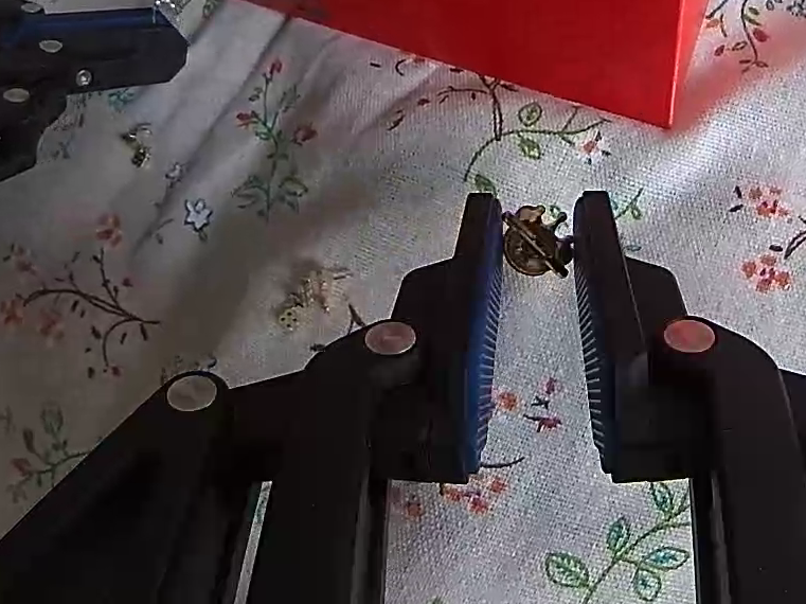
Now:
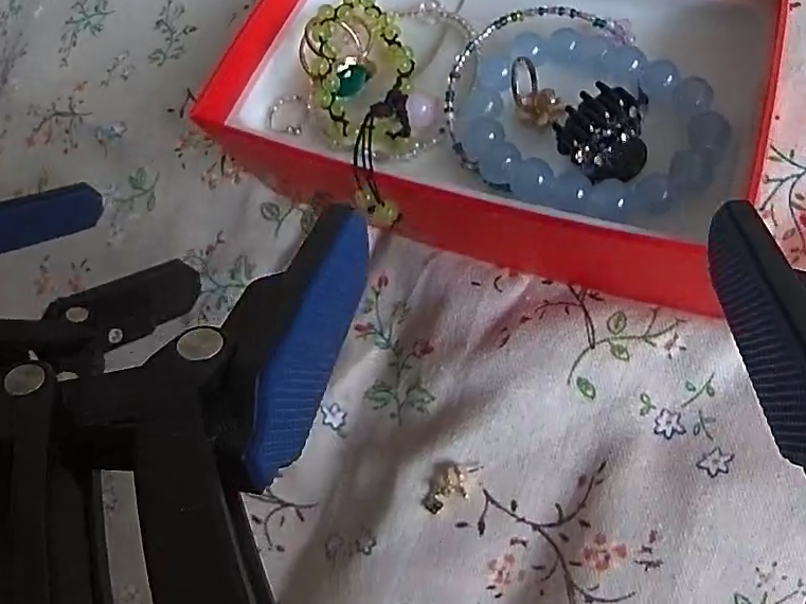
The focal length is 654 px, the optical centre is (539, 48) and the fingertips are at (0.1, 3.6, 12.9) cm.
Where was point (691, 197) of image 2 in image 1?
out of view
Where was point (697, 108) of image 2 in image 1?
out of view
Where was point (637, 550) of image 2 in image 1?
[529, 402]
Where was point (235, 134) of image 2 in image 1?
out of view
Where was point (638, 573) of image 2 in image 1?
[528, 433]
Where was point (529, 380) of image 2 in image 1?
[419, 170]
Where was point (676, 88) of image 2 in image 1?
out of view
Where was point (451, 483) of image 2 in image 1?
[311, 291]
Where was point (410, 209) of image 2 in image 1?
out of view
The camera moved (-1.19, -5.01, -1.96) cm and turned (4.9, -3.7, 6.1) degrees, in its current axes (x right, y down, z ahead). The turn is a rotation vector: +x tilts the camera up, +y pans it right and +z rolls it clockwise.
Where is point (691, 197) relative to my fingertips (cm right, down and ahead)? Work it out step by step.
In image 1: out of view, so can't triangulate
Depth by eye ≈ 15.6 cm
Right of the camera ≈ 3.7 cm
Down from the camera ≈ 3.7 cm
Offset = (right, down, depth) − fingertips = (3.7, 3.7, 15.6) − (0.1, 3.6, 12.9) = (3.6, 0.1, 2.7) cm
Between the fingers? no
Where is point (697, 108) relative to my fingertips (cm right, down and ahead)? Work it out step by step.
In image 1: out of view, so can't triangulate
Depth by eye ≈ 17.1 cm
Right of the camera = (x − centre x) × depth / focal length = (697 − 539) × 17.1 / 654 = 4.1 cm
Down from the camera = (y − centre y) × depth / focal length = (108 − 48) × 17.1 / 654 = 1.6 cm
Offset = (right, down, depth) − fingertips = (4.1, 1.6, 17.1) − (0.1, 3.6, 12.9) = (4.0, -2.0, 4.2) cm
Between the fingers? no
